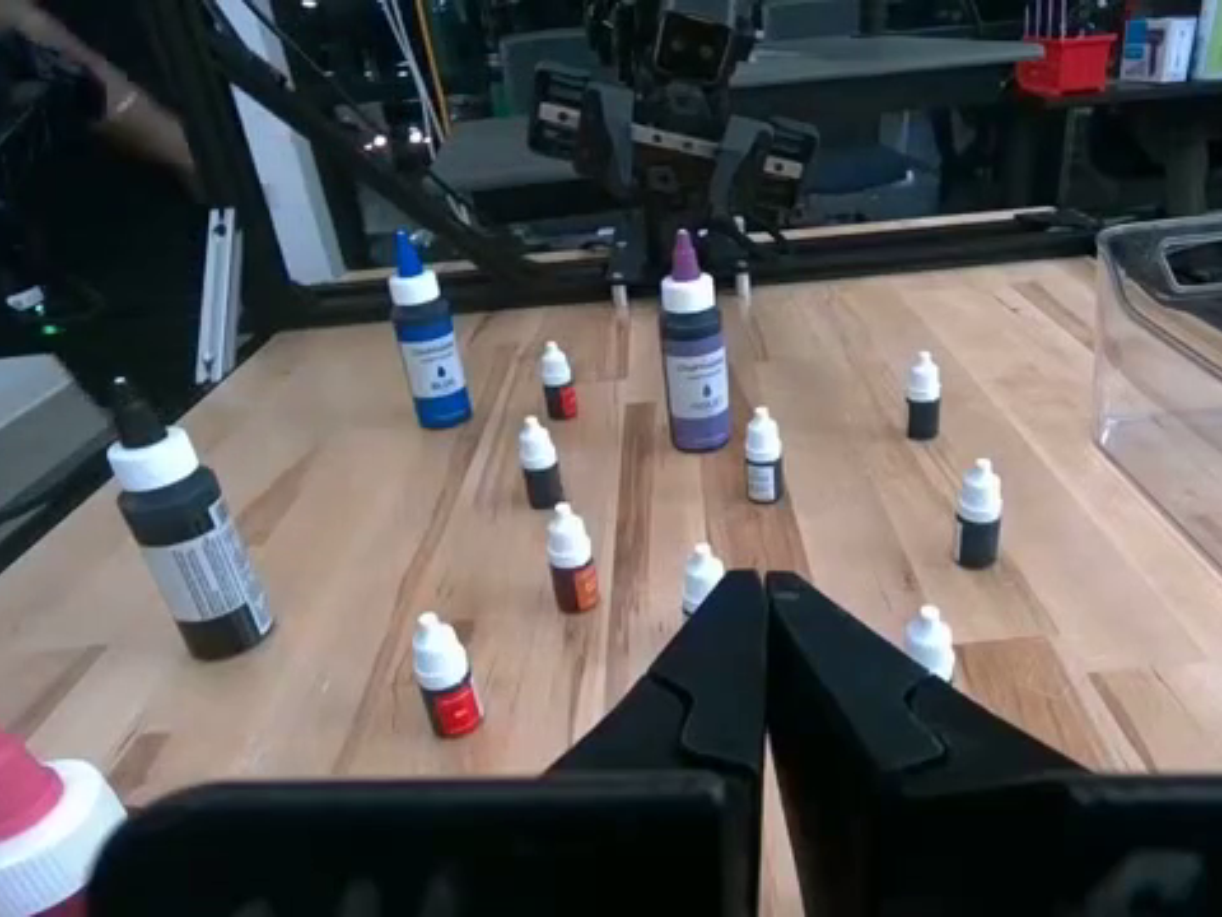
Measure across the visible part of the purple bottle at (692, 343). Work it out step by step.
Actual size: about 12.0 cm
Opposite edges: (681, 230), (704, 450)
Size in pixels = sqrt((704 - 681)^2 + (450 - 230)^2) = 221 px
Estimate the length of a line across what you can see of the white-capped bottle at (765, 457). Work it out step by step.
Actual size: about 4.7 cm
Opposite edges: (765, 408), (765, 503)
Size in pixels = 503 - 408 = 95 px
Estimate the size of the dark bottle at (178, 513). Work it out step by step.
Actual size: about 11.7 cm
Opposite edges: (114, 383), (244, 648)
Size in pixels = sqrt((244 - 114)^2 + (648 - 383)^2) = 295 px
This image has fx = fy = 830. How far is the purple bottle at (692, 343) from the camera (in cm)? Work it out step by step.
Depth = focal length * actual size / size in pixels = 830 * 12.0 / 221 = 45.1 cm
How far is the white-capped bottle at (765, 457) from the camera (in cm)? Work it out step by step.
Depth = focal length * actual size / size in pixels = 830 * 4.7 / 95 = 41.1 cm
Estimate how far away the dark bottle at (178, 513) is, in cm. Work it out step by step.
Depth = focal length * actual size / size in pixels = 830 * 11.7 / 295 = 32.9 cm
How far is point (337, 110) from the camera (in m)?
0.714
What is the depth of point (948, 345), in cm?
56.7
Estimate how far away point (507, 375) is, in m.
0.580
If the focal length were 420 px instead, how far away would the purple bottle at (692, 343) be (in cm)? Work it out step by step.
Depth = focal length * actual size / size in pixels = 420 * 12.0 / 221 = 22.8 cm
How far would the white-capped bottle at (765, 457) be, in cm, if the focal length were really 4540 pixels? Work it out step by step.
Depth = focal length * actual size / size in pixels = 4540 * 4.7 / 95 = 224.6 cm
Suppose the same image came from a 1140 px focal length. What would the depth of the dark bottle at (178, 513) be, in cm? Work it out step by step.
Depth = focal length * actual size / size in pixels = 1140 * 11.7 / 295 = 45.2 cm
